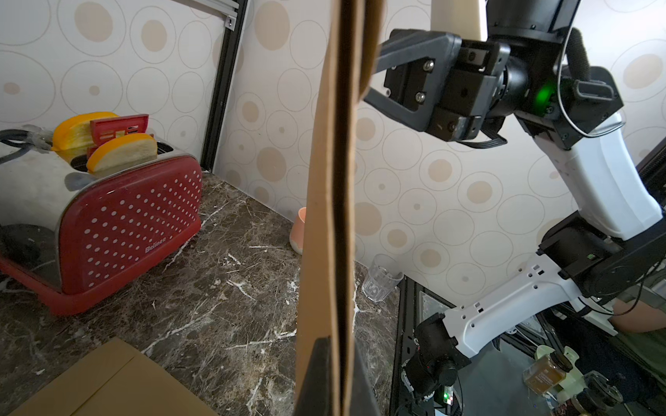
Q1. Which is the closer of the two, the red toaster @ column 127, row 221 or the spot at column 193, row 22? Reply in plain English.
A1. The red toaster @ column 127, row 221, by the look of it.

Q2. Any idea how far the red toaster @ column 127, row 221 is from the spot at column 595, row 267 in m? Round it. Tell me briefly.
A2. Straight line: 0.67 m.

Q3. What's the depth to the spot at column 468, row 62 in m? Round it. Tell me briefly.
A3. 0.19 m or so.

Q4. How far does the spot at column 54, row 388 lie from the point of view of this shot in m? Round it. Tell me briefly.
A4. Roughly 0.31 m.

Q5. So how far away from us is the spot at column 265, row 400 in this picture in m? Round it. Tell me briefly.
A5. Maybe 0.40 m.

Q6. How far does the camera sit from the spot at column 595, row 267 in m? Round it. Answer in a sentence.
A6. It's about 0.35 m away.

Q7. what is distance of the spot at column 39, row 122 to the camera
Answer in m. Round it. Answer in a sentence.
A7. The camera is 0.44 m from the spot at column 39, row 122.

